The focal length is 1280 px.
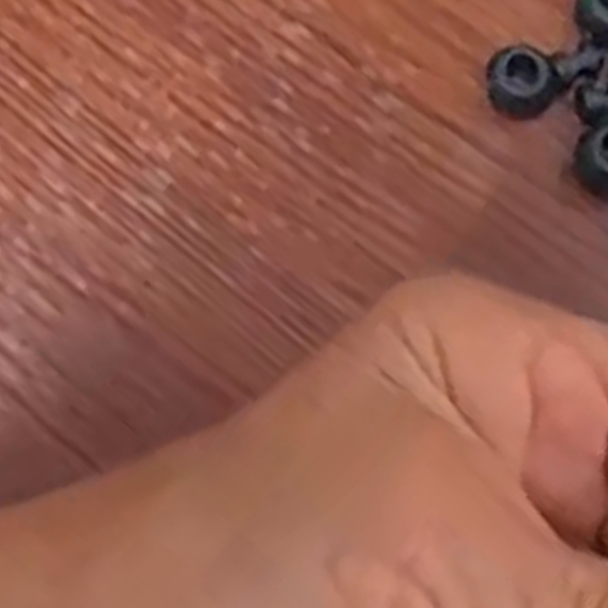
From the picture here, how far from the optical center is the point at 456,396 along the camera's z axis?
0.179 metres

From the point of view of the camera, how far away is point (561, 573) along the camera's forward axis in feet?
0.551

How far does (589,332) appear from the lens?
183 millimetres

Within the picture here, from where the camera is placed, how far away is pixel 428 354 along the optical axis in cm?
18.1

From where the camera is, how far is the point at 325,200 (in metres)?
0.282

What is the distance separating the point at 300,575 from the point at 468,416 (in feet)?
0.109

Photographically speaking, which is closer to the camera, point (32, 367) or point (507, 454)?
point (507, 454)

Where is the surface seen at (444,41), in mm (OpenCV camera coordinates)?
(32, -61, 293)

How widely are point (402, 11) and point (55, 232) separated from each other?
9.4 cm

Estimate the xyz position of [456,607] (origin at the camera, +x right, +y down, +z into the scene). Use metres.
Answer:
(0.019, 0.038, 0.164)

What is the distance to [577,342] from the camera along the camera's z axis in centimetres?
18.1

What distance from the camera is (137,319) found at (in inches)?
10.96

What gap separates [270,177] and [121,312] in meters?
0.044

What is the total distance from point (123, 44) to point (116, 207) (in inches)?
1.54

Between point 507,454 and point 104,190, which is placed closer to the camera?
point 507,454

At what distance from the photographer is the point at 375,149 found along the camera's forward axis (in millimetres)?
284

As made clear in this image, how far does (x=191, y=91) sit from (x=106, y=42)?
0.076 feet

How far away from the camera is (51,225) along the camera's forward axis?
0.282m

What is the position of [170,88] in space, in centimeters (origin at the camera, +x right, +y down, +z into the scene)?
(-3.0, -4.9, 28.9)

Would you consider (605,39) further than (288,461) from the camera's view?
Yes

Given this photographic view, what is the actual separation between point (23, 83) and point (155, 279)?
2.16 inches
